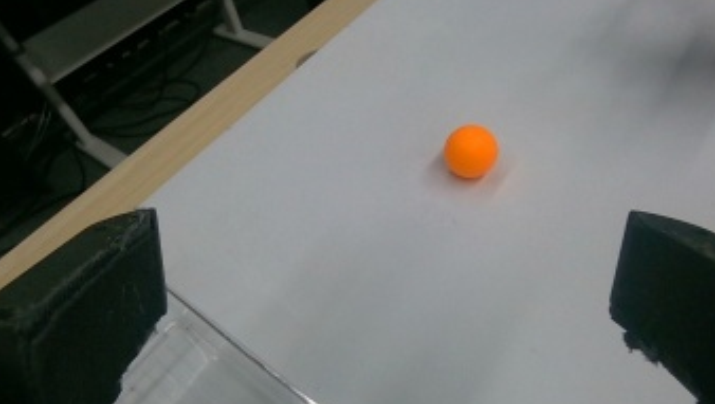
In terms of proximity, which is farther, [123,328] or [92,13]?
[92,13]

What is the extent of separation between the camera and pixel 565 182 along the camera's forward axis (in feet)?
1.15

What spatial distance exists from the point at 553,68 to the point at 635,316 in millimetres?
407

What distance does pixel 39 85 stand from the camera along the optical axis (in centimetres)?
139.8

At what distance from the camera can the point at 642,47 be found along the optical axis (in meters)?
0.43

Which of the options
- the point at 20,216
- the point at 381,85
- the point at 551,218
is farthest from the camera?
the point at 20,216

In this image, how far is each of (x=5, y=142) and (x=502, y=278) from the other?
1360 mm

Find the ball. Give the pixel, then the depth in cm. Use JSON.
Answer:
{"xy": [470, 153], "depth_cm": 34.1}

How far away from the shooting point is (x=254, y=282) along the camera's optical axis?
1.117 ft

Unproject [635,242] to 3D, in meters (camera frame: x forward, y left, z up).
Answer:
(0.081, -0.049, -0.007)

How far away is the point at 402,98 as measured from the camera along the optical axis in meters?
0.45

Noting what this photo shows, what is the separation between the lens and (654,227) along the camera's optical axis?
78 mm

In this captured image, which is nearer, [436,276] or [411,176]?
[436,276]

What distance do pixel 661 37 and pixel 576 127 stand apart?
0.15 metres

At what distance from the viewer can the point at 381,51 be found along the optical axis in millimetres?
503

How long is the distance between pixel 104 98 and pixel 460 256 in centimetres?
187.2

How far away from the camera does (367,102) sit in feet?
1.48

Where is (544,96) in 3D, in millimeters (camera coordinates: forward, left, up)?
(415, -169, 95)
